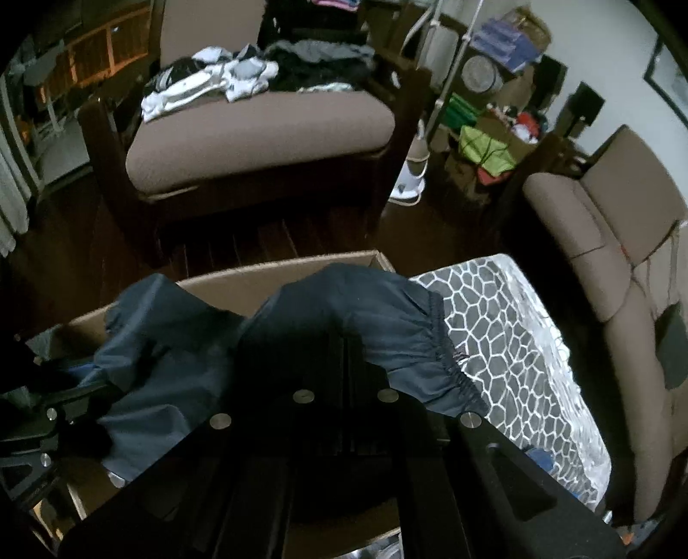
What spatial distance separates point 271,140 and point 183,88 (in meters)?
0.29

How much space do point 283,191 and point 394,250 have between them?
0.45m

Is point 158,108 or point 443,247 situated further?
point 443,247

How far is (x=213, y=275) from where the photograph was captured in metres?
0.16

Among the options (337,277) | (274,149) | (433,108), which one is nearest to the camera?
(337,277)

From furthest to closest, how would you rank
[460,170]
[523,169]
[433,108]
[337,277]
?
[460,170], [433,108], [523,169], [337,277]

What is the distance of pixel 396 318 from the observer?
147 millimetres

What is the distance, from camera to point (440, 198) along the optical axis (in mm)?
1171

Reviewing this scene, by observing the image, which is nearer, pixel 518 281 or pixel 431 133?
pixel 518 281

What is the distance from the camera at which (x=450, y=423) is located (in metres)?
0.07

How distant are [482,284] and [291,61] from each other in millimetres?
701

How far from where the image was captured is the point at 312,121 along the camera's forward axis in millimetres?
555

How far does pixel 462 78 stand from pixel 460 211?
0.87 metres

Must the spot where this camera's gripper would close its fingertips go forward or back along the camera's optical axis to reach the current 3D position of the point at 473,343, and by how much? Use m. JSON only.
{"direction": "forward", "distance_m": 0.213}

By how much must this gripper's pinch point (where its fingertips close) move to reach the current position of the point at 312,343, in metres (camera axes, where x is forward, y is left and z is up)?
(0.013, 0.017, 0.000)

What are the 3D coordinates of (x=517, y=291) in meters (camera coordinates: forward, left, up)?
(0.404, -0.316, -0.027)

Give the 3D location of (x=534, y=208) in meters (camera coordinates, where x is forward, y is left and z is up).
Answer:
(0.777, -0.718, 0.253)

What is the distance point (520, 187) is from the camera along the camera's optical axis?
2.794 feet

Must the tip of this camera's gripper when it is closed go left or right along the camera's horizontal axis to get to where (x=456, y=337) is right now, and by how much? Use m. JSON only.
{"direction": "right", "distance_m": 0.161}

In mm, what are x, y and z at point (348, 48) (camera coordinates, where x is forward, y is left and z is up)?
(543, -18, 641)

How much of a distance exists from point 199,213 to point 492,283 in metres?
0.70

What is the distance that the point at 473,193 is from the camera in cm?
114.6

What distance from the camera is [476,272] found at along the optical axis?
1.345 ft

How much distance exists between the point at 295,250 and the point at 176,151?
19.32 inches

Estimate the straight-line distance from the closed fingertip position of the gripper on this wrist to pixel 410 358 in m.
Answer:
0.04

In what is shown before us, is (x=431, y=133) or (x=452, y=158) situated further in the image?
(x=452, y=158)

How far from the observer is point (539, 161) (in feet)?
2.47
